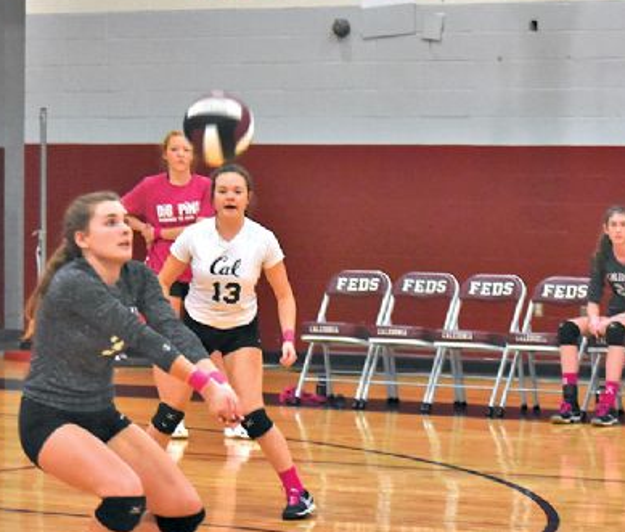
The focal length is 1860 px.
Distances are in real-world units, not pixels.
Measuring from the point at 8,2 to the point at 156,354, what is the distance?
1422cm

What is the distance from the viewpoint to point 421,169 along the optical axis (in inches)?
654

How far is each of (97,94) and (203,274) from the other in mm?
8767

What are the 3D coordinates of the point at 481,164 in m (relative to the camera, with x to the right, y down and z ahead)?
(1.48, -0.89, 16.36)

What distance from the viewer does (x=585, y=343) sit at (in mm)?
13730

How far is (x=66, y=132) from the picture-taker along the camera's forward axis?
706 inches

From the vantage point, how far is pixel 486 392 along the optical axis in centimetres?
1539

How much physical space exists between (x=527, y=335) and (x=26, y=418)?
26.3 feet

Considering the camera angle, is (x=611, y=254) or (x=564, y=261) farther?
(x=564, y=261)

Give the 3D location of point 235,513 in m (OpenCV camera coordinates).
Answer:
(-0.38, 1.22, 9.11)

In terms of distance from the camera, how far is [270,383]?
16.0 metres

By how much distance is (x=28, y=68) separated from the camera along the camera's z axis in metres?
18.1

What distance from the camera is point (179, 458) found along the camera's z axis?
36.7 ft

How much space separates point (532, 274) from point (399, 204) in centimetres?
143

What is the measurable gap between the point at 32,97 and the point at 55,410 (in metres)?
12.2

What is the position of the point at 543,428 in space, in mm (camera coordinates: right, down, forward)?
(1629, 1142, 13035)

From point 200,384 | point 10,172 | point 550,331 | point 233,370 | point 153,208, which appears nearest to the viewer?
point 200,384

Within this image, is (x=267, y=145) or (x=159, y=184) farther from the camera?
(x=267, y=145)

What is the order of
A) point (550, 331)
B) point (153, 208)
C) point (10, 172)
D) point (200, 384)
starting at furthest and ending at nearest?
point (10, 172)
point (550, 331)
point (153, 208)
point (200, 384)

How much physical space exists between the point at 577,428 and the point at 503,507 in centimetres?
371

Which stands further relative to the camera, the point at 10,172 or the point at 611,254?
the point at 10,172

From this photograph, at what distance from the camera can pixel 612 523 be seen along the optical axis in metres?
8.91

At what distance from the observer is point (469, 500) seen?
9.64 meters
